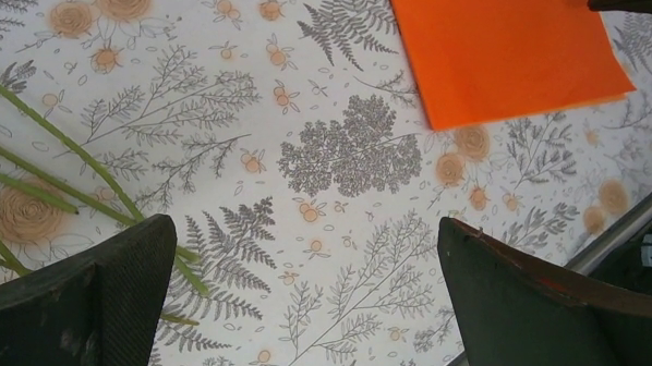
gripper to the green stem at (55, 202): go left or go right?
Should be left.

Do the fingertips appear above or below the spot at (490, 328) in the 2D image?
In the 2D image, the fingertips are above the spot at (490, 328).

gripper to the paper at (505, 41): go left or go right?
Should be right.

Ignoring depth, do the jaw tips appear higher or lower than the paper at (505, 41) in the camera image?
The jaw tips are lower in the camera image.

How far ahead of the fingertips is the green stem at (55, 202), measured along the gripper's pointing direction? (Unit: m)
Around 0.084 meters to go.

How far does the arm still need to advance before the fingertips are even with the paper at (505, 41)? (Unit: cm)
It's 30.6 centimeters.

